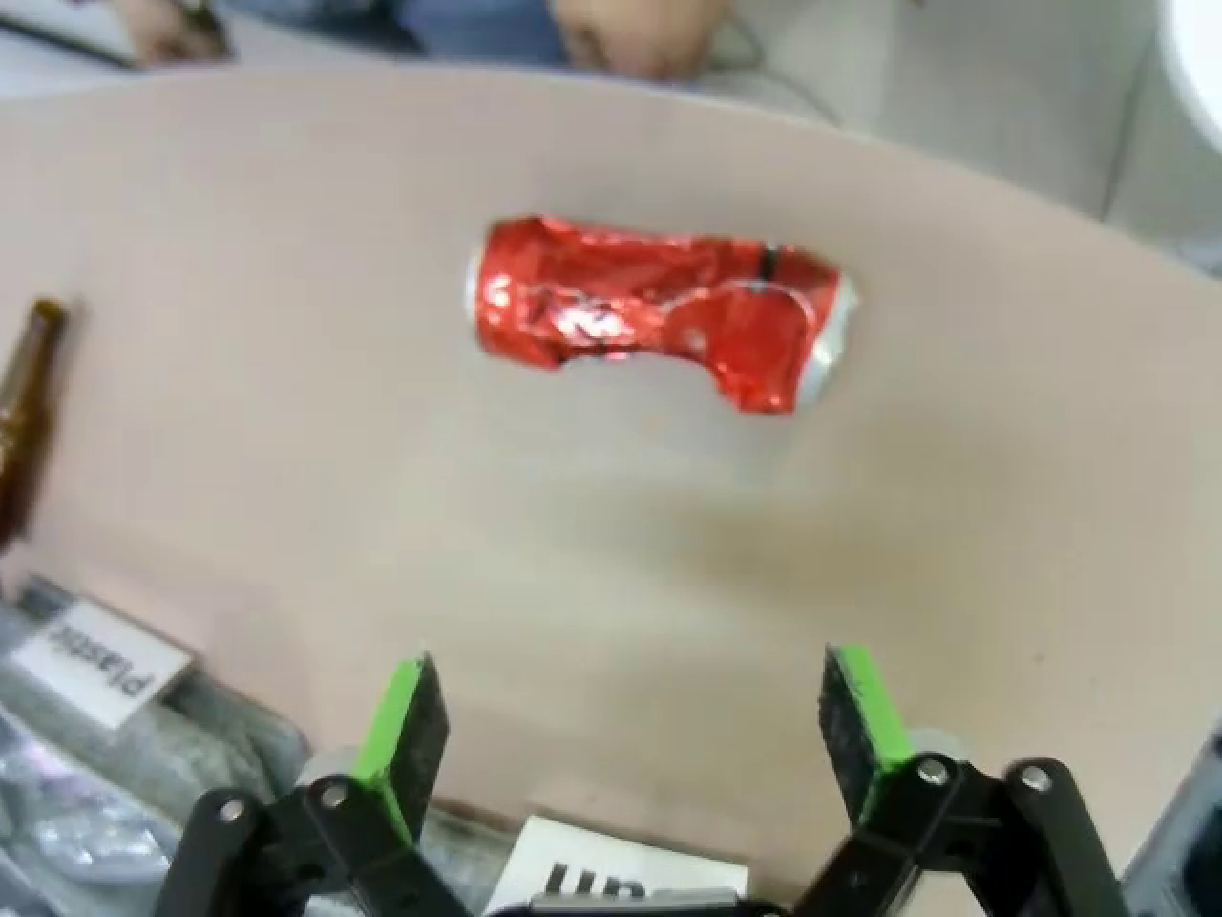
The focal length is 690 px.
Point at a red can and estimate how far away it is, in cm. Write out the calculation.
Pixel: (562, 291)
Endpoints: (473, 265), (843, 343)
Span in the image = √((843 - 473)² + (343 - 265)²) = 378 px
True span ≈ 12.4 cm
Depth = focal length × true span / span in the image = 690 × 12.4 / 378 = 22.6 cm
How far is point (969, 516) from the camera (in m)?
0.25
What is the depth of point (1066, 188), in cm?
91.5
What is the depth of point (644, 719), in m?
0.29
